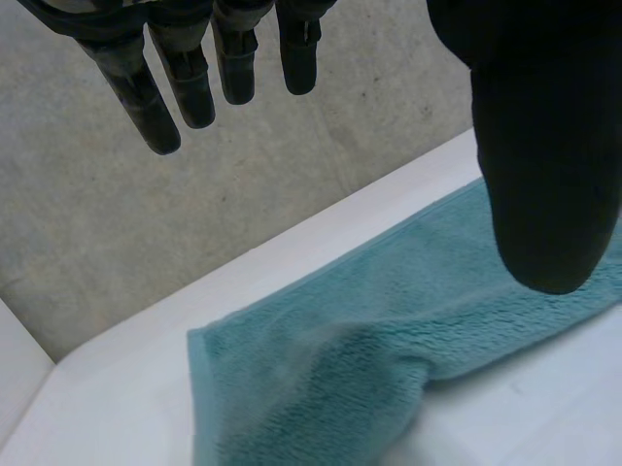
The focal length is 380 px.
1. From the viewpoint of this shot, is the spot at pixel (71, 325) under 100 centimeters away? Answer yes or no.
Yes.
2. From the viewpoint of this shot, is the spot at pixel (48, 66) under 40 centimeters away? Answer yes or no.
No.
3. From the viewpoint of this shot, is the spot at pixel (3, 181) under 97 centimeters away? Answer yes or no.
Yes.
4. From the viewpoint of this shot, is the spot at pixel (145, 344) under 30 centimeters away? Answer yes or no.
No.
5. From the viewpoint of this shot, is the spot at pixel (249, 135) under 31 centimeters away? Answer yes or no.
No.
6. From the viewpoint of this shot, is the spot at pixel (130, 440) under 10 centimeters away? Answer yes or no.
No.
